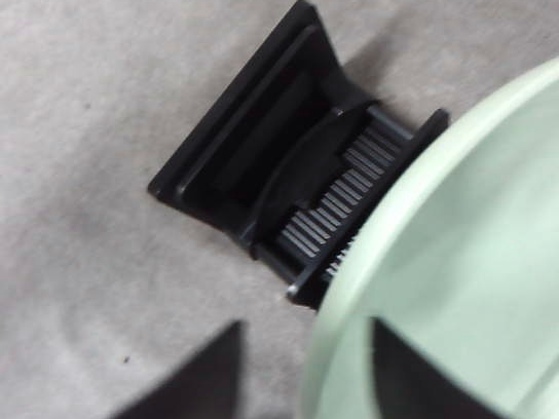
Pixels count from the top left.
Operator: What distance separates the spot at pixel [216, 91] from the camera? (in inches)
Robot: ~12.2 in.
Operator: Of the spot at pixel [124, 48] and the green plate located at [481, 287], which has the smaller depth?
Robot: The green plate located at [481, 287].
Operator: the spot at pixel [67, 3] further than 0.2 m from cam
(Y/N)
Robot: Y.
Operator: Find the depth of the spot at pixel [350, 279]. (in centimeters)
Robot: ~10.0 cm.
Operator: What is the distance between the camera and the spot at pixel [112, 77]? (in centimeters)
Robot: ~33.7 cm.
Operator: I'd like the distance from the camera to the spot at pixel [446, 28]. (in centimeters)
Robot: ~27.3 cm.
